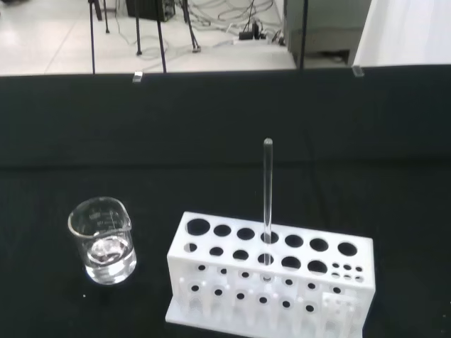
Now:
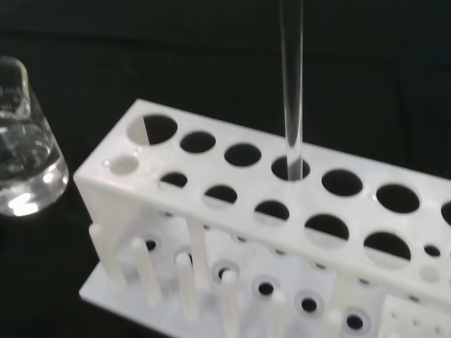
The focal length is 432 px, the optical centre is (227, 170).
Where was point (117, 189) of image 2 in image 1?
[191, 259]
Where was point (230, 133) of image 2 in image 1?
[237, 223]
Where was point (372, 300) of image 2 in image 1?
[316, 296]
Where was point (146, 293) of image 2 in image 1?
[205, 311]
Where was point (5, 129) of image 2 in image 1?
[115, 237]
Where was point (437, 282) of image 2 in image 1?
[339, 278]
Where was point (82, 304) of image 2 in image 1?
[168, 325]
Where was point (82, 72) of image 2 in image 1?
[119, 188]
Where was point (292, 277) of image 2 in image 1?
[275, 292]
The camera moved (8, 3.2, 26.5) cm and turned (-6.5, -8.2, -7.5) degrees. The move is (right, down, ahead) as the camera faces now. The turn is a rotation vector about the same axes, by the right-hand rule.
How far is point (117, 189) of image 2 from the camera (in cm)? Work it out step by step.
Same point in image 1: (191, 259)
Lens distortion: small
With the camera's turn undone = (191, 259) rotated by (6.5, 8.2, 7.5) degrees = (245, 207)
Disparity in x = 245 − 117 = 128 px
Pixels from centre = 245 − 227 = 18 px
Depth = (focal length × move right − pixels from centre × move ahead) / disparity = (432 × 8 − 18 × 26.5) / 128 = (3456 − 477) / 128 = 2979 / 128 = 23.3 cm
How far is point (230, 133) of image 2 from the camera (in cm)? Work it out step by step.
Same point in image 1: (237, 223)
Lens distortion: small
With the camera's turn undone = (237, 223) rotated by (6.5, 8.2, 7.5) degrees = (295, 179)
Disparity in x = 295 − 230 = 65 px
Pixels from centre = 295 − 227 = 68 px
Depth = (focal length × move right − pixels from centre × move ahead) / disparity = (432 × 8 − 68 × 26.5) / 65 = (3456 − 1802) / 65 = 1654 / 65 = 25.4 cm
